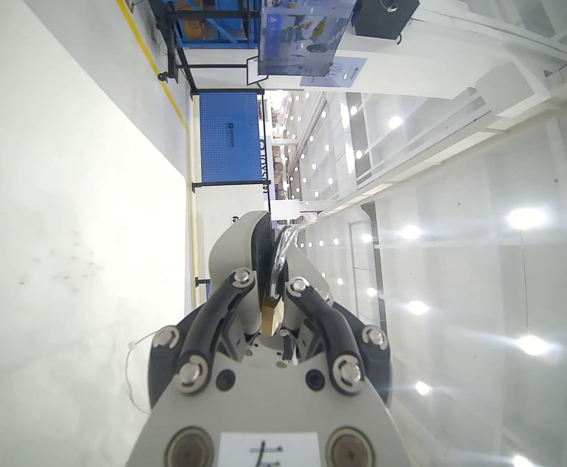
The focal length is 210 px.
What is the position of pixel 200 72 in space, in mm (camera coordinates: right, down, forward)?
(-952, -2025, 2562)

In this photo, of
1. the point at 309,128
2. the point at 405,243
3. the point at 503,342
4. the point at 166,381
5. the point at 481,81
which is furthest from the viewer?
the point at 309,128

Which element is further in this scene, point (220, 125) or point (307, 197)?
point (307, 197)

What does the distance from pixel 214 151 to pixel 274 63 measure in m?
1.336

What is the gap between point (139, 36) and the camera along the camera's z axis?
4.960ft

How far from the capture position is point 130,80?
141.6cm

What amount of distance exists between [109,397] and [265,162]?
298.6 centimetres

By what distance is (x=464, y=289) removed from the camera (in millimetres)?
4866

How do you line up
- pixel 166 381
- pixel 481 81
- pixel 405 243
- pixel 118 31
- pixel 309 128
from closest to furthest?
pixel 166 381 → pixel 118 31 → pixel 481 81 → pixel 405 243 → pixel 309 128

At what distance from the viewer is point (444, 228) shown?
524.7 cm

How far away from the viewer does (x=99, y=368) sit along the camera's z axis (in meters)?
0.281

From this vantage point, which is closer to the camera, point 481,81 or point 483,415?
point 481,81

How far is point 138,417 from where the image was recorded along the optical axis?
1.249ft

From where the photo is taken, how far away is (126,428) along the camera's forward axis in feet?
1.108

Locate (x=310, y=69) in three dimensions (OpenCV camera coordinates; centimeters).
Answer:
(36.0, -173.4, 217.1)

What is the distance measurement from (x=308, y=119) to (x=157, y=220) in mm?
9054

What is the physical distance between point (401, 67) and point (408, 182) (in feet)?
13.405

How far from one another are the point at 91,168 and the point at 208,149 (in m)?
2.953

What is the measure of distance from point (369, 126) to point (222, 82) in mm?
5214

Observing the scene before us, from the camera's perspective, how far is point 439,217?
5353 mm

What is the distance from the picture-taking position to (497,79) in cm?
263.9

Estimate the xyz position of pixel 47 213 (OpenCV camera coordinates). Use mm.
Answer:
(-239, -21, 207)

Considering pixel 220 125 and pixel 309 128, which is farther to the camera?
pixel 309 128
